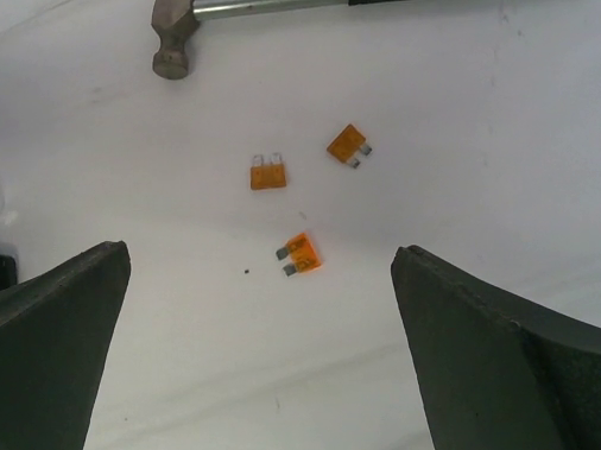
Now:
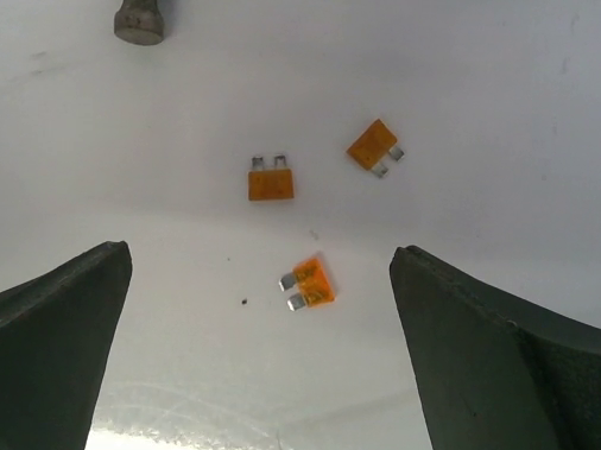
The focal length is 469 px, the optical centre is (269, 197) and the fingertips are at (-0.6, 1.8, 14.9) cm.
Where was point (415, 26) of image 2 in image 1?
[374, 59]
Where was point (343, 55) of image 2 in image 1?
[322, 80]
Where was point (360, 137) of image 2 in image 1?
[337, 137]
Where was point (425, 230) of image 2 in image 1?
[392, 211]
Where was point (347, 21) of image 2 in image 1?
[323, 57]
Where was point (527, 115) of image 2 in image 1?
[467, 121]
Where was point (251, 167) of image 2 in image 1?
[253, 163]
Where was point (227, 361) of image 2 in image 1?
[230, 324]
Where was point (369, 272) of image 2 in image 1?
[349, 243]
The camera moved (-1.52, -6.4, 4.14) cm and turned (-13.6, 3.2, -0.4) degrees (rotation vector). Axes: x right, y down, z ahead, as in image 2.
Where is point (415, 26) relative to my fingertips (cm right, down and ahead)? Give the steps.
Same point in image 1: (374, 59)
Lens distortion: small
Without the rotation = (374, 59) rotated by (13.6, -3.2, 0.4) degrees = (358, -70)
Shift in y = -70 − 26 = -96 px
Pixels from centre = -70 − 197 = -267 px
Depth = (focal length × move down − pixels from centre × move ahead) / shift = (469 × (-6.4) − (-267) × 4.14) / (-96) = (-3001.6 − (-1105.38)) / (-96) = -1896.22 / (-96) = 19.8 cm
Right of the camera = (x − centre x) × depth / focal length = (415 − 269) × 19.8 / 469 = 6.2 cm
Down from the camera = (y − centre y) × depth / focal length = (26 − 197) × 19.8 / 469 = -7.2 cm
From the fingertips = (right, down, depth) − fingertips = (6.2, -7.2, 19.8) − (-0.6, 1.8, 14.9) = (6.8, -9.0, 4.9) cm
Between the fingers? no
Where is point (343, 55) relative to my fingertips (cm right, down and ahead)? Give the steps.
Same point in image 1: (322, 80)
Lens distortion: small
Without the rotation = (322, 80) rotated by (13.6, -3.2, 0.4) degrees = (301, -47)
Shift in y = -47 − 55 = -102 px
Pixels from centre = -47 − 197 = -244 px
Depth = (focal length × move down − pixels from centre × move ahead) / shift = (469 × (-6.4) − (-244) × 4.14) / (-102) = (-3001.6 − (-1010.16)) / (-102) = -1991.44 / (-102) = 19.5 cm
Right of the camera = (x − centre x) × depth / focal length = (343 − 269) × 19.5 / 469 = 3.1 cm
Down from the camera = (y − centre y) × depth / focal length = (55 − 197) × 19.5 / 469 = -5.9 cm
From the fingertips = (right, down, depth) − fingertips = (3.1, -5.9, 19.5) − (-0.6, 1.8, 14.9) = (3.7, -7.7, 4.6) cm
Between the fingers? no
